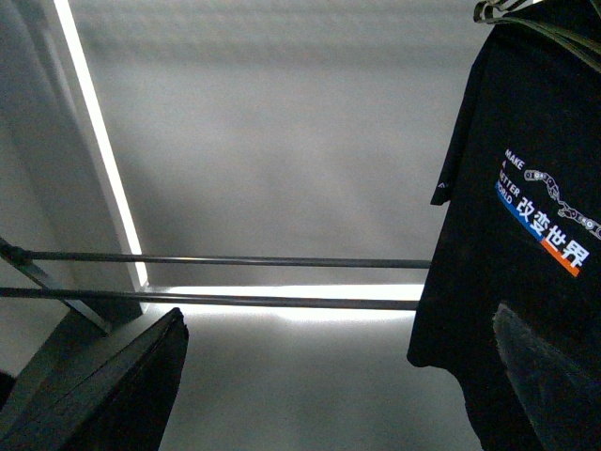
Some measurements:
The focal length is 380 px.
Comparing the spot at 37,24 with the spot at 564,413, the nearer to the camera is the spot at 564,413.
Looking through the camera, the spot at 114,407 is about 7 cm away.
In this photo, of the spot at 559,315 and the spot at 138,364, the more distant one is the spot at 559,315.
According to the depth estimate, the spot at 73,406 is 7 cm from the camera.
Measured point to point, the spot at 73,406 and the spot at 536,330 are 10 cm apart.
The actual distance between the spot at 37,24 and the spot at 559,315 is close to 151 cm.
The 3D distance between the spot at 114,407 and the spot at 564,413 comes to 9 cm.
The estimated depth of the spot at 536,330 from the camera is 8 cm.
